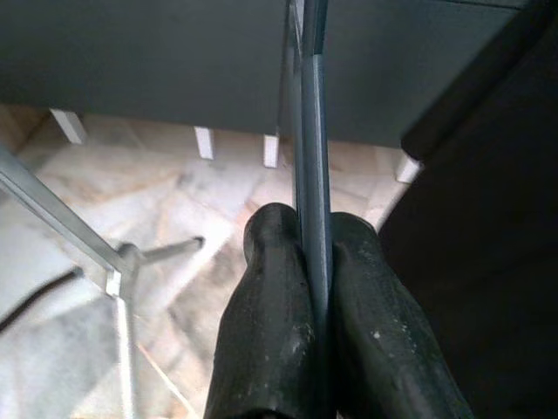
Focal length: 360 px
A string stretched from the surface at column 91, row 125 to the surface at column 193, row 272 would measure twenty-four inches.
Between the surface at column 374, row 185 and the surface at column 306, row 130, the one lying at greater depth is the surface at column 374, row 185.
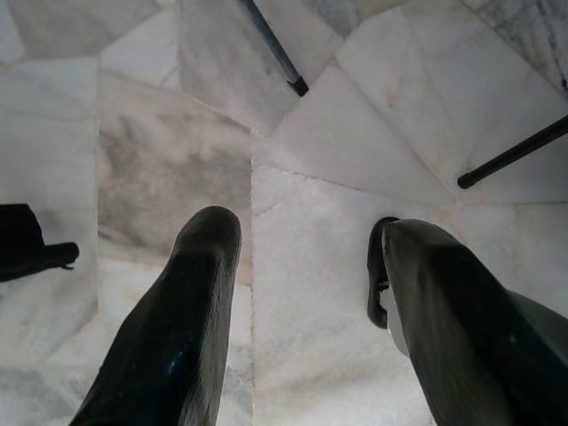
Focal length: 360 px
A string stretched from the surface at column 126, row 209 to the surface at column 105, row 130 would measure six inches.
